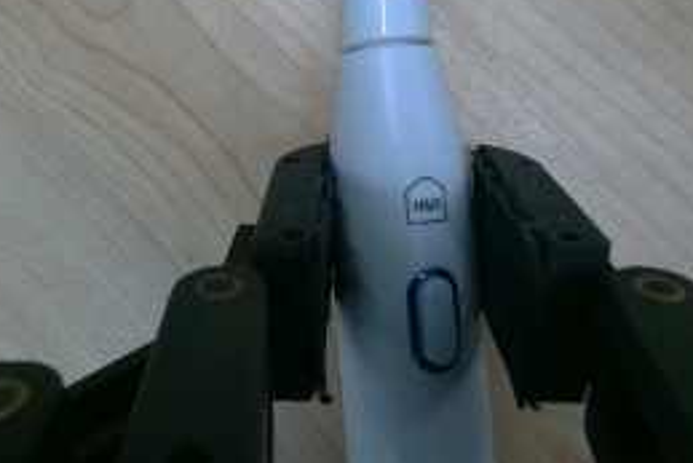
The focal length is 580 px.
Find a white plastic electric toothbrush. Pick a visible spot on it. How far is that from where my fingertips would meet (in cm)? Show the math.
Where the fingertips would meet: at (398, 188), depth: about 11.2 cm
White plastic electric toothbrush: at (394, 167), depth: about 8.3 cm
Forward = object depth - fingertip depth = 8.3 - 11.2 = -2.9 cm
Right of the fingertips: about -0.3 cm
Down from the fingertips: about -0.5 cm
Distance = sqrt(forward^2 + right^2 + down^2) = sqrt((-2.9)^2 + (-0.3)^2 + (-0.5)^2) = 3.0 cm
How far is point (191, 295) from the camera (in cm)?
6.7
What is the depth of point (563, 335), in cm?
7.2
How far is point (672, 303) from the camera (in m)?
0.064
